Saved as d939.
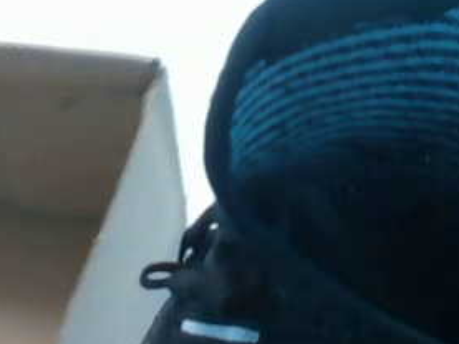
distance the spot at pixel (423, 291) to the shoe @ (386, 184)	2.0 cm
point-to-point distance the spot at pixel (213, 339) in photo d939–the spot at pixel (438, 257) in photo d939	4.1 cm
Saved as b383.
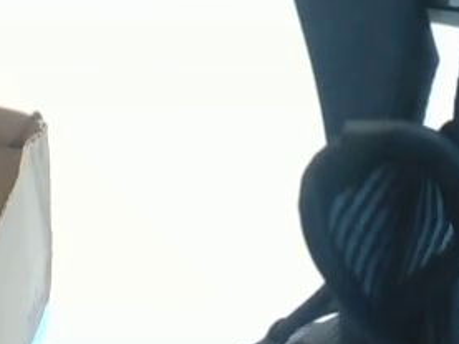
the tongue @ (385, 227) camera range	15.5 cm
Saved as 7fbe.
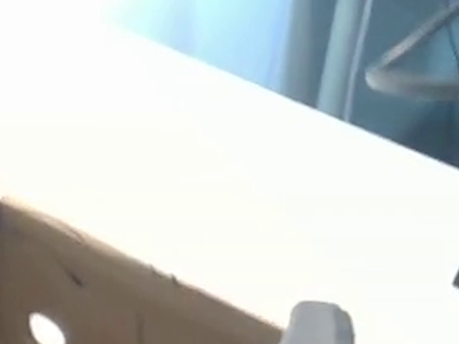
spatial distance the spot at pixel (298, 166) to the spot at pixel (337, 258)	11.7 cm
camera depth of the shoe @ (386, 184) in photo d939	15.9 cm
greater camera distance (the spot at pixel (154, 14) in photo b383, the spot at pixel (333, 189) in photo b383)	The spot at pixel (154, 14) in photo b383
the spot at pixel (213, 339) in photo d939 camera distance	15.0 cm
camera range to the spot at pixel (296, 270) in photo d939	14.4 cm
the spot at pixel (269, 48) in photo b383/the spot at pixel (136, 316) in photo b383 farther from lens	The spot at pixel (269, 48) in photo b383
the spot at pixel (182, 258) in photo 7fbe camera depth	72.2 cm
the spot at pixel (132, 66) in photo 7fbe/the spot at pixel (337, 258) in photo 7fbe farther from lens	The spot at pixel (132, 66) in photo 7fbe
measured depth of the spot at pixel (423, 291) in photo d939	16.5 cm
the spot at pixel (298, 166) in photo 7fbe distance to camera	83.1 cm
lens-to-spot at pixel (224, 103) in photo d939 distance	14.2 cm
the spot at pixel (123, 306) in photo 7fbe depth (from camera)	53.1 cm
